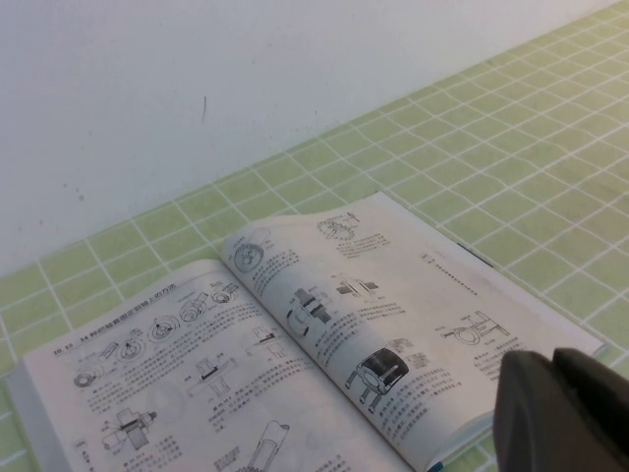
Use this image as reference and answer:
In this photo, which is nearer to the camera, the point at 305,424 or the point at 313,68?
the point at 305,424

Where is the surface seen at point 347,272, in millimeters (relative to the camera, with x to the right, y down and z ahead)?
(32, 24, 503)

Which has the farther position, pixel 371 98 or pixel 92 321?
pixel 371 98

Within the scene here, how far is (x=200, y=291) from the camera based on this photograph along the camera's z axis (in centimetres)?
53.1

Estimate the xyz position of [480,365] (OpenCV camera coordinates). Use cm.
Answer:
(12.0, 8.6, 42.3)

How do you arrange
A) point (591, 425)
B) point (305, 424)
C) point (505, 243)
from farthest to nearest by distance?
point (505, 243), point (305, 424), point (591, 425)

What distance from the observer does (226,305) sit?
1.684 feet

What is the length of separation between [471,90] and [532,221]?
0.273 meters

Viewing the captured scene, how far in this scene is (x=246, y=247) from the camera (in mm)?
558

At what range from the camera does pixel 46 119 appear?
55.4 cm

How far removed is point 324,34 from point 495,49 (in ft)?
1.018

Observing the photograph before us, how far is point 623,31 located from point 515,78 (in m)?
0.216

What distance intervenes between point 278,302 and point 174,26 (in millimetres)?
289

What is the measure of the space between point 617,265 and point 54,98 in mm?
523

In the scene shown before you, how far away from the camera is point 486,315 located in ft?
1.558

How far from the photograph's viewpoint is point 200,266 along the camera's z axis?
0.561 metres

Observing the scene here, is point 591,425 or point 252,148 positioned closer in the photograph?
point 591,425

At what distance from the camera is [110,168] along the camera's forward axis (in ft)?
2.043

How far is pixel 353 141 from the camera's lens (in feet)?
2.333

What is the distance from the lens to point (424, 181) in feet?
2.092

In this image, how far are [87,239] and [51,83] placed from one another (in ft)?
0.592

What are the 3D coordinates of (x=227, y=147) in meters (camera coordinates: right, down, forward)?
(-0.096, -0.113, 0.687)

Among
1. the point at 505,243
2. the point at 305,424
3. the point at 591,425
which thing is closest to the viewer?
the point at 591,425
